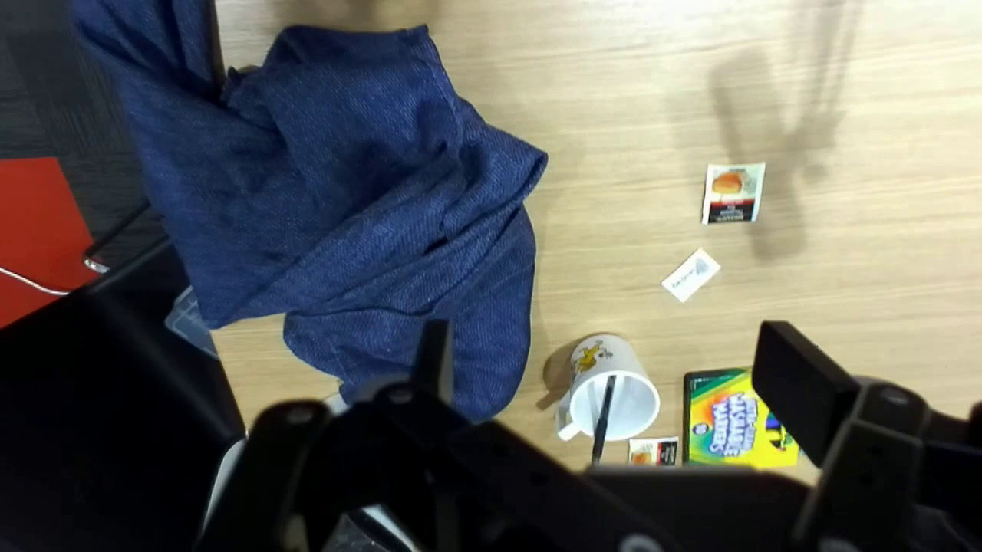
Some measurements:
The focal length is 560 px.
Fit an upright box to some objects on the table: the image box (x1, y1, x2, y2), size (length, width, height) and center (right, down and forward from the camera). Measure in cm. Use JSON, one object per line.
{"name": "white mug", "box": [555, 334, 660, 441], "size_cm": [10.3, 9.4, 9.9], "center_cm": [12.7, 11.8, 63.1]}

